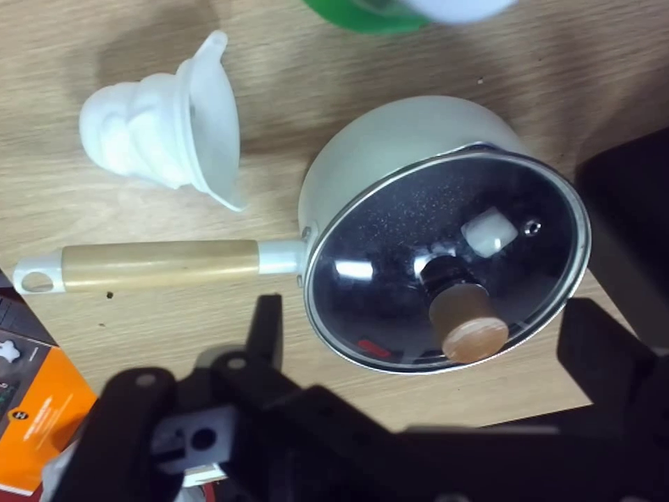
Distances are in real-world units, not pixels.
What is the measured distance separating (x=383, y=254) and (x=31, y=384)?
0.564m

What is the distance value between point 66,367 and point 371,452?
651 mm

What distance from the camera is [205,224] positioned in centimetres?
35.7

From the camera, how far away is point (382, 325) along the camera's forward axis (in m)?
0.312

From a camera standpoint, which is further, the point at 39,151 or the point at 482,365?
the point at 482,365

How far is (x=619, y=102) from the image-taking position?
0.341 metres

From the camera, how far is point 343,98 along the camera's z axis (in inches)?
12.34

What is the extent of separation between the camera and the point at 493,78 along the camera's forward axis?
1.045ft

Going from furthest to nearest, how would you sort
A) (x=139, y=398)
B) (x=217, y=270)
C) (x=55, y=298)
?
(x=55, y=298) > (x=217, y=270) > (x=139, y=398)

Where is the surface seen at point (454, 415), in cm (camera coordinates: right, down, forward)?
(13.0, 17.9, 55.7)

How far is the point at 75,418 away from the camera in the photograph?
2.266 ft

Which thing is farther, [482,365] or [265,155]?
[482,365]

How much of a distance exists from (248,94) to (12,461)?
0.714m

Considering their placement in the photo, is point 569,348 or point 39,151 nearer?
point 569,348

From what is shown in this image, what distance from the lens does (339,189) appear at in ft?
0.905

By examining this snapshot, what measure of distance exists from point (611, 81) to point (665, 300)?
5.76 inches

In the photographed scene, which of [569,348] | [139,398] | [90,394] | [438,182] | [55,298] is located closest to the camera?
[139,398]

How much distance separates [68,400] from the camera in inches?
26.16

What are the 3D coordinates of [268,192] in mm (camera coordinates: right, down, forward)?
(-45, -40, 347)

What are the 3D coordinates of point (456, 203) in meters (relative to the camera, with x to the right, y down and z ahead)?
(0.063, -0.025, 0.268)

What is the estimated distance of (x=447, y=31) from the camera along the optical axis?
0.297m

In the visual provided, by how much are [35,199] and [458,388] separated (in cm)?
41.6

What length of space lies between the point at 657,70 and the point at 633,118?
0.033 meters
